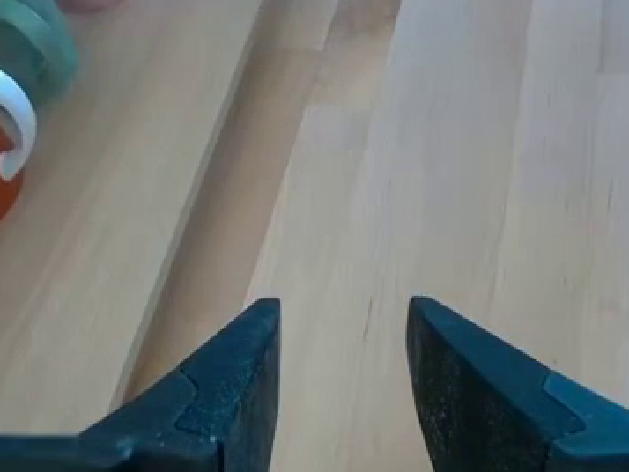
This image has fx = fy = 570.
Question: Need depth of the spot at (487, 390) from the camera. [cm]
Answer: Around 7.3 cm.

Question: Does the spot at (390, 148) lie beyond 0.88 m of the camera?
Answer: no

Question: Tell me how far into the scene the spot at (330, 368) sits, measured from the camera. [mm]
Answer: About 321 mm from the camera.

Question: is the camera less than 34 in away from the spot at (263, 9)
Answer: yes

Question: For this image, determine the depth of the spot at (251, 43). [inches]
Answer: 14.9 in from the camera.

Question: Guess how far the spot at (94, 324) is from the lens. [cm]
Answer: That's 30.0 cm.

